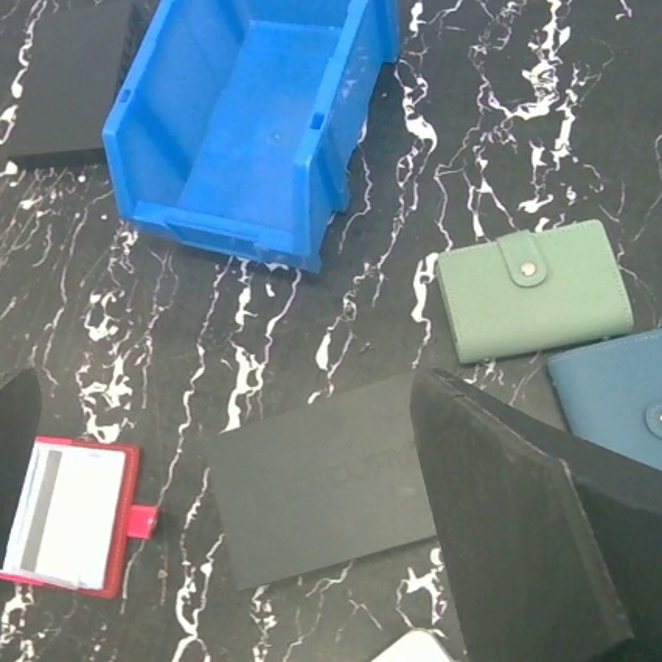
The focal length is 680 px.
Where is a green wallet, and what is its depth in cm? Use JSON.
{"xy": [535, 297], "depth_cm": 42.6}
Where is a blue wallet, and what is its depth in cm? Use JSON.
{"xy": [641, 406], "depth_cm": 38.8}
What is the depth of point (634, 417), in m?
0.387
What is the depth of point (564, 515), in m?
0.081
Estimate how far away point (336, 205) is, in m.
0.501
